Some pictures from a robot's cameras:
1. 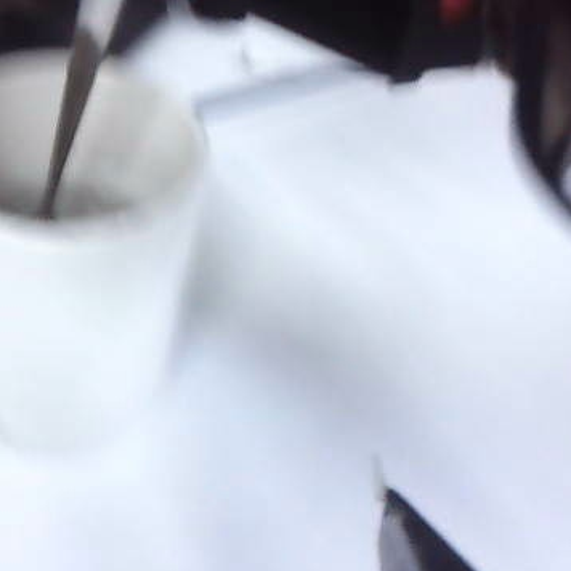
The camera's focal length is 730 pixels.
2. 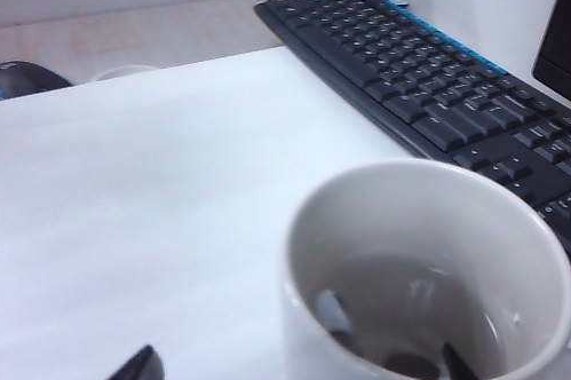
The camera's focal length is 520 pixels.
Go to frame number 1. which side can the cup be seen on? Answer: left
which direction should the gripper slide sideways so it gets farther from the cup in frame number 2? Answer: left
